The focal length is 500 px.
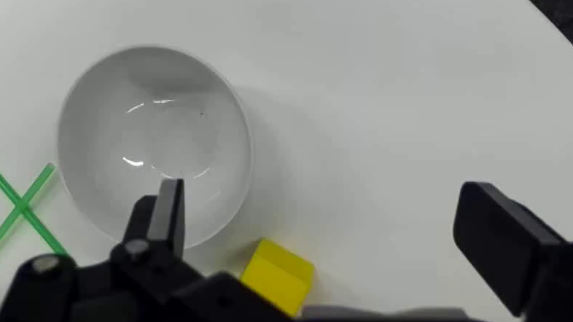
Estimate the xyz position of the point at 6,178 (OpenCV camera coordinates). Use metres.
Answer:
(-0.270, 0.017, 0.453)

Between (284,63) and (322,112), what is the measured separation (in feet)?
0.171

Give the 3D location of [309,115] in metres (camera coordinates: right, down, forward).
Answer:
(0.018, -0.038, 0.423)

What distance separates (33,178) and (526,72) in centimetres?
43.3

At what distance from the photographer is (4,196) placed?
45.6 centimetres

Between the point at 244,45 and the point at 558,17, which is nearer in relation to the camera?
the point at 244,45

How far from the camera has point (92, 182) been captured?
1.272 feet

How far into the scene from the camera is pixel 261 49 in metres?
0.418

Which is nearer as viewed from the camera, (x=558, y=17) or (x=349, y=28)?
(x=349, y=28)

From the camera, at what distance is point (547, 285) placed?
0.105 meters

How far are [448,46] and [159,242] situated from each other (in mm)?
345

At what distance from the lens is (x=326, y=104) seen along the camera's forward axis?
420mm

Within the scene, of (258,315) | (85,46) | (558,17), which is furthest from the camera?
(558,17)

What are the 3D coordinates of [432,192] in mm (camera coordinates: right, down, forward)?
(116, 25, 423)

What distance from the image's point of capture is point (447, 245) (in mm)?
427

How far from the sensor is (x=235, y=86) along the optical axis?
1.391ft

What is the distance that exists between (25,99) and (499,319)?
0.453m

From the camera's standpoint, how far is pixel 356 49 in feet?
1.353

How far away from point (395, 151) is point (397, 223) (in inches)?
2.36

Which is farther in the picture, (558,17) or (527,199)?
(558,17)

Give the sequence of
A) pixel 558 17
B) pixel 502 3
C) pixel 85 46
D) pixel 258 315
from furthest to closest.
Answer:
pixel 558 17, pixel 85 46, pixel 502 3, pixel 258 315

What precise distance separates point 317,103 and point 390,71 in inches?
2.46

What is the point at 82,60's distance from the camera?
0.431m
